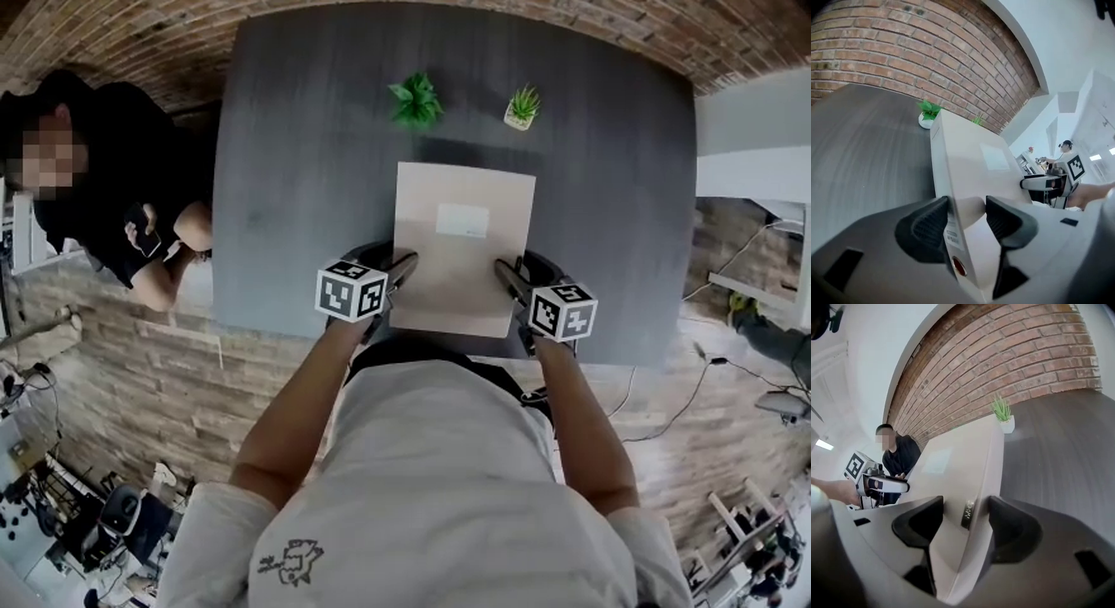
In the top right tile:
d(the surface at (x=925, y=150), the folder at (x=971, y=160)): 6.7 inches.
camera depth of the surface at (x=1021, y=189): 6.4 inches.
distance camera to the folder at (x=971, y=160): 4.4 inches.
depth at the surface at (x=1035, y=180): 6.5 inches.
